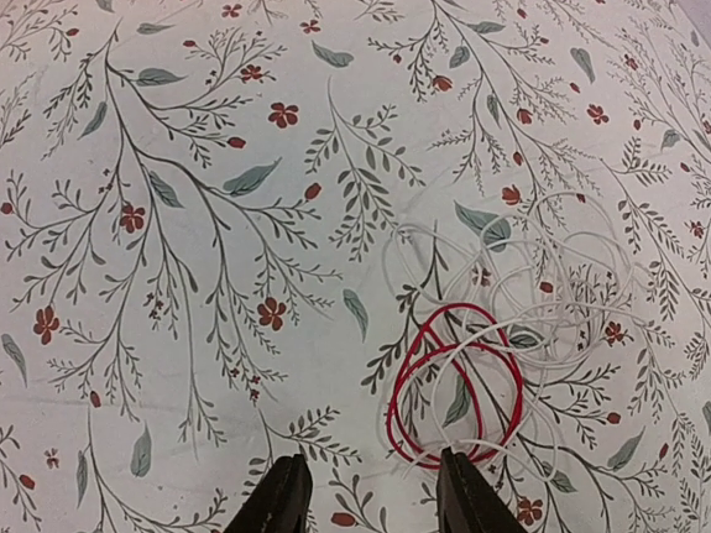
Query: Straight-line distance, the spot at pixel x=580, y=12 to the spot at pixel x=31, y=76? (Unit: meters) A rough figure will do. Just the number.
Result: 0.41
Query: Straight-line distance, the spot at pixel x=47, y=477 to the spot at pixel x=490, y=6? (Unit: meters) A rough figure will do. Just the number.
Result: 0.40
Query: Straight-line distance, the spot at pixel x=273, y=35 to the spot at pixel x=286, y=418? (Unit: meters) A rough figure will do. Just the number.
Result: 0.21
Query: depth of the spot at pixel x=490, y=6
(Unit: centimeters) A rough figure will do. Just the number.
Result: 25
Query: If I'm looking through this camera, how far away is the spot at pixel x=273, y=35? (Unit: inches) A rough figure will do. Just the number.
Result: 9
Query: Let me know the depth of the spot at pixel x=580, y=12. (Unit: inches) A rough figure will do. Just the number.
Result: 10
